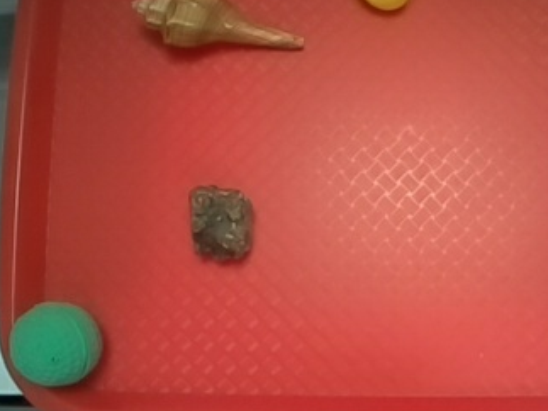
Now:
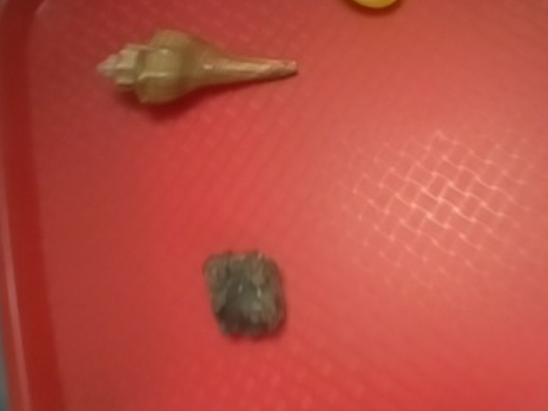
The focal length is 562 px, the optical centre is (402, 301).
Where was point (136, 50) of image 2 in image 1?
out of view
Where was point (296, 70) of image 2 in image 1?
[302, 46]
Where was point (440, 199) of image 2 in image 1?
[398, 182]
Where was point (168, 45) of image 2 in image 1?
[198, 0]
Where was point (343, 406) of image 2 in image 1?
[283, 334]
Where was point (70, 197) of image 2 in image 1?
[84, 108]
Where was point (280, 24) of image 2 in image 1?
[297, 2]
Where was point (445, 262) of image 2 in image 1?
[391, 235]
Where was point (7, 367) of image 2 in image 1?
[3, 243]
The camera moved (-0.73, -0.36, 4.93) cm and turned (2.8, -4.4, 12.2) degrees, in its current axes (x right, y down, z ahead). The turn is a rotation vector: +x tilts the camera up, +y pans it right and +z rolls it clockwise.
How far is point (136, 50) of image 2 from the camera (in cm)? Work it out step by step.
Same point in image 1: out of view, so can't triangulate
Estimated depth ≈ 22.8 cm
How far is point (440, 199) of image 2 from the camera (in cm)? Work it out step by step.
Same point in image 1: (398, 182)
Lens distortion: small
With the camera's turn undone = (398, 182) rotated by (-2.8, 4.4, -12.2) degrees = (419, 209)
Parallax in x = 419 - 440 = -21 px
Pixels from centre = 419 - 402 = 17 px
Depth = (focal length * move right - pixels from centre * move ahead) / parallax = (562 * (-0.73) - 17 * 4.93) / (-21) = (-410.26 - 83.81) / (-21) = -494.07 / (-21) = 23.5 cm
